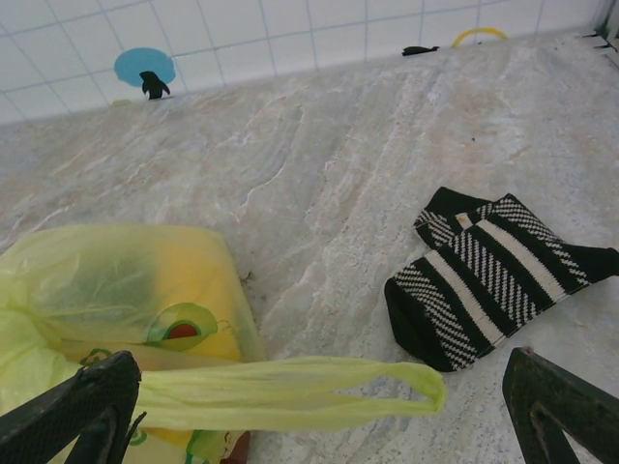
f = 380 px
[INFO] nearer the camera, the black-and-white striped cloth at <492, 275> or the surface at <142, 186>: the black-and-white striped cloth at <492, 275>
[INFO] the surface at <325, 319> minus the surface at <164, 449> depth: 115 mm
[INFO] sensor-to-surface at <305, 302> distance: 294 mm
[INFO] the surface at <76, 296>-to-surface at <322, 243> depth gap: 136 mm
[INFO] the surface at <197, 197> camera distance: 391 mm
